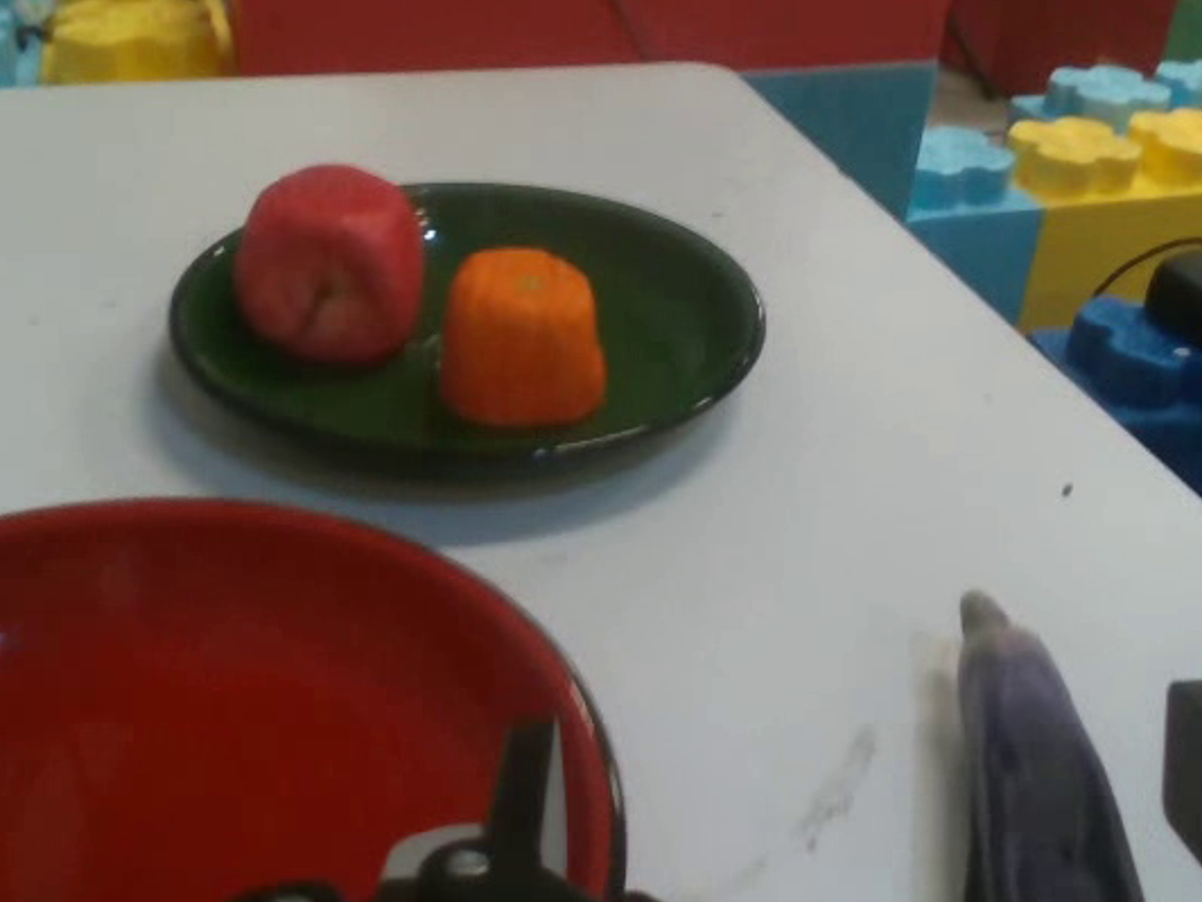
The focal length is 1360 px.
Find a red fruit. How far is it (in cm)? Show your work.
Position in the image: (328, 256)
Opposite edges: (320, 360), (338, 167)
Size in the image = √((338 − 320)² + (360 − 167)²) = 194 px
Real size ≈ 7.3 cm
Depth = focal length × real size / size in the image = 1360 × 7.3 / 194 = 51.2 cm
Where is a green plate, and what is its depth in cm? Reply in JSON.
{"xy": [681, 315], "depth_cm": 56.2}
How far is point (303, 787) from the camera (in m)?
0.350
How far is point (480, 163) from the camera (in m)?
0.714
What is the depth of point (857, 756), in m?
0.377
